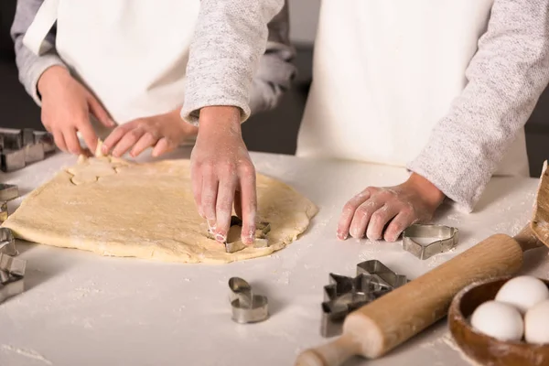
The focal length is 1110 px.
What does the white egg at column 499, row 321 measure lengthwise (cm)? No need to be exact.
about 5 cm
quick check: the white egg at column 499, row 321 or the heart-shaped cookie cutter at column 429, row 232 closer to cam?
the white egg
